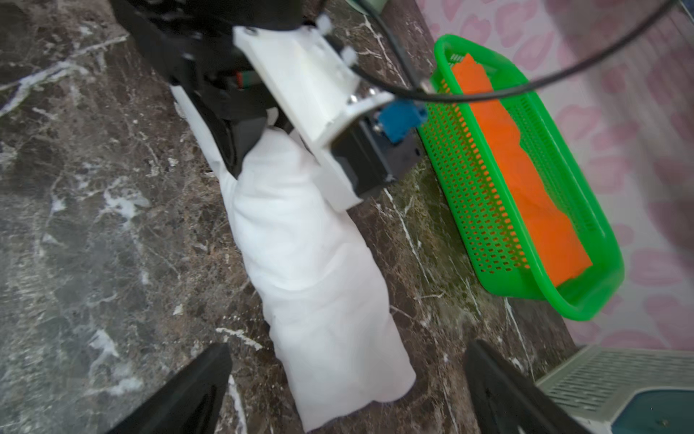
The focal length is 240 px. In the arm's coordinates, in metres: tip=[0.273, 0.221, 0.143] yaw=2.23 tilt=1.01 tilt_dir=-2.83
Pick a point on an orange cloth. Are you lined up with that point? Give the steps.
Orange cloth: pixel (560, 249)
Going straight down, the gripper lands at: (281, 350)
Offset right in the image ≈ 0.324 m
Offset up in the image ≈ 0.107 m
Image right, in the arm's axes = (cos(yaw), sin(yaw)) = (cos(2.23), sin(2.23)) = (-0.612, 0.790)
Image up, in the arm's axes = (-sin(yaw), cos(yaw)) = (-0.790, -0.612)
Move = offset right × image right + offset up × image up = 0.324 × (-0.612, 0.790) + 0.107 × (-0.790, -0.612) = (-0.283, 0.190) m
Goal = tip + move = (0.273, 0.221) + (-0.283, 0.190) = (-0.010, 0.411) m
Distance to move = √((-0.283)² + 0.190²) = 0.341 m
Lined up (within 0.02 m)? 0.341 ≥ 0.02, so no
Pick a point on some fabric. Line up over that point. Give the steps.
Fabric: pixel (314, 273)
Going straight down, the gripper lands at: (281, 350)
Offset right in the image ≈ 0.008 m
Offset up in the image ≈ 0.044 m
Image right, in the arm's axes = (cos(yaw), sin(yaw)) = (cos(2.23), sin(2.23)) = (-0.612, 0.790)
Image up, in the arm's axes = (-sin(yaw), cos(yaw)) = (-0.790, -0.612)
Move = offset right × image right + offset up × image up = 0.008 × (-0.612, 0.790) + 0.044 × (-0.790, -0.612) = (-0.040, -0.021) m
Goal = tip + move = (0.273, 0.221) + (-0.040, -0.021) = (0.233, 0.200) m
Distance to move = √((-0.040)² + (-0.021)²) = 0.045 m
Lined up already (within 0.02 m)? 0.045 ≥ 0.02, so no
